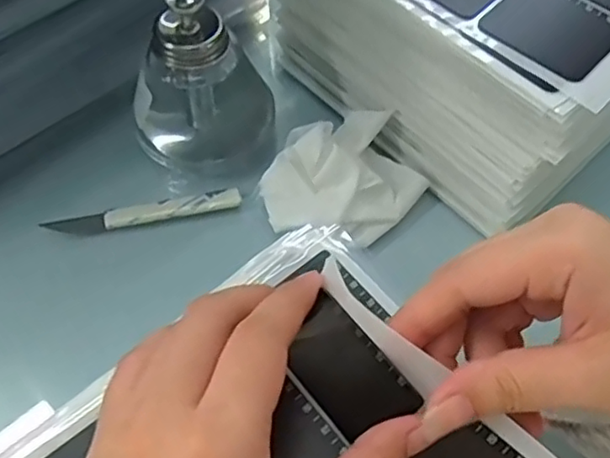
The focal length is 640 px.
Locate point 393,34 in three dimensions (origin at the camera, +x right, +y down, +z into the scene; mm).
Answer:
(46, -100, 328)

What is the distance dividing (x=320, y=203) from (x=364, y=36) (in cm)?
9.4

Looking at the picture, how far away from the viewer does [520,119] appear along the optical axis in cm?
29.7

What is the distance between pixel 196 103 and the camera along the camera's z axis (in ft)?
1.243

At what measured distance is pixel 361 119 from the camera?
1.204 ft

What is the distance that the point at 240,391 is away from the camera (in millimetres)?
188

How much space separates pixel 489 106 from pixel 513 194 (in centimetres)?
4.9

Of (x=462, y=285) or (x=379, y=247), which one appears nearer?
(x=462, y=285)

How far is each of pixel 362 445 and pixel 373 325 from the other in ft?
0.134

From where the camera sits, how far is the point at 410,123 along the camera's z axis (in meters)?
0.361

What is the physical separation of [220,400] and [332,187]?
190 mm

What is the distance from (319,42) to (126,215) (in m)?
0.152

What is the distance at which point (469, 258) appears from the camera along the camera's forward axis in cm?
21.3

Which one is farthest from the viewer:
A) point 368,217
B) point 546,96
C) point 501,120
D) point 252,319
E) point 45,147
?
point 45,147

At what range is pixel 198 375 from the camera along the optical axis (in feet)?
0.622

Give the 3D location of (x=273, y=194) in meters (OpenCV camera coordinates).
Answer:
(-0.018, -0.020, 0.362)

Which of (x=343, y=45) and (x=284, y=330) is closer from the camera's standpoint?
(x=284, y=330)

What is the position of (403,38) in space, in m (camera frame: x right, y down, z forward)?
(0.050, -0.097, 0.324)

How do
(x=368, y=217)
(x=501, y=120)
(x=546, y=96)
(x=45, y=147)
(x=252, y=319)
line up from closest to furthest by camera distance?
(x=252, y=319), (x=546, y=96), (x=501, y=120), (x=368, y=217), (x=45, y=147)

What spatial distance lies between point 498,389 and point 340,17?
230 mm

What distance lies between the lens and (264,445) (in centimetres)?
18.5

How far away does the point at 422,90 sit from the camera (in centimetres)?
33.5
